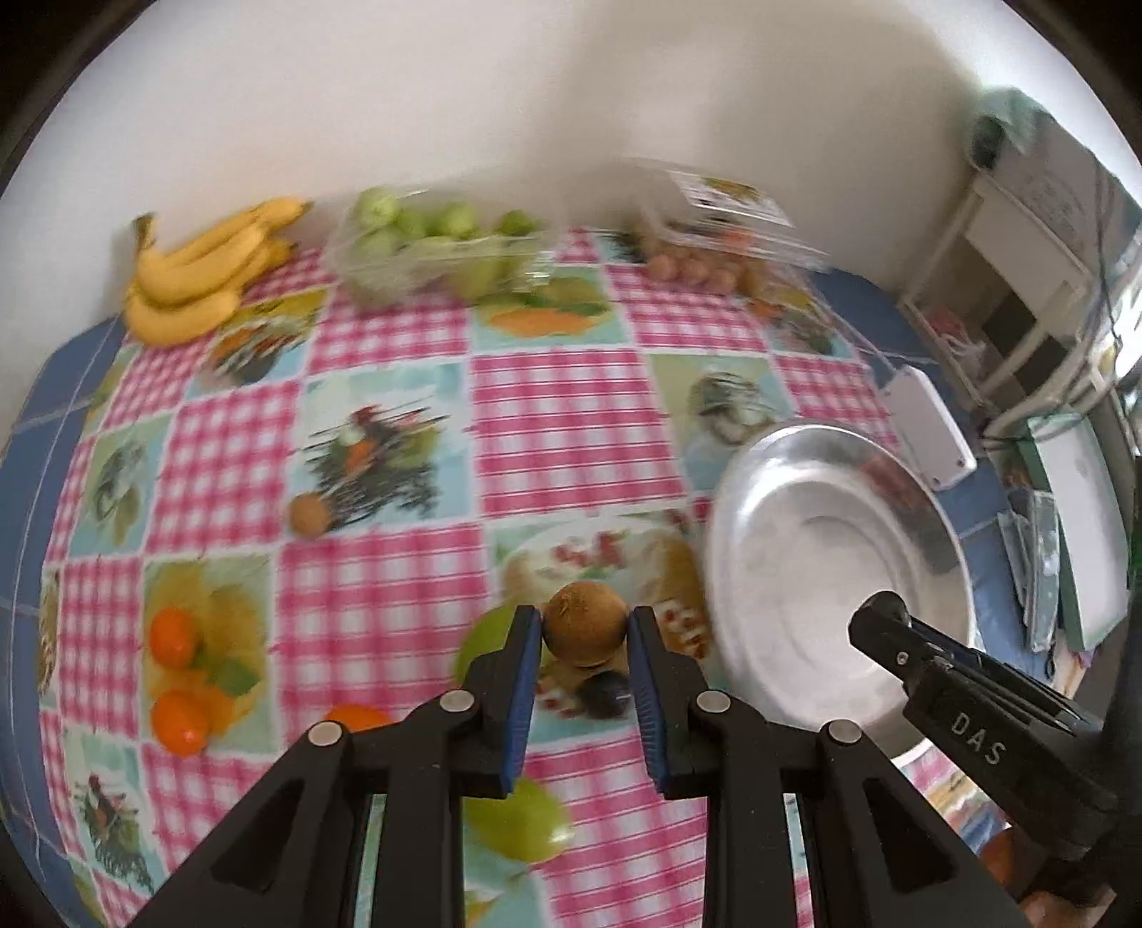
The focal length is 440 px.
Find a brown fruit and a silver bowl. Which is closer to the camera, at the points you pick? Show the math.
Brown fruit: at (584, 617), depth ≈ 11.4 cm
Silver bowl: at (819, 520), depth ≈ 26.9 cm
Depths: 11.4 < 26.9
Closer: brown fruit
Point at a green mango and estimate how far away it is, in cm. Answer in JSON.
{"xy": [529, 826], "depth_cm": 14.4}
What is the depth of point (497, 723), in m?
0.070
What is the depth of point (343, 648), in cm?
19.2
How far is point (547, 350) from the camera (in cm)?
29.5
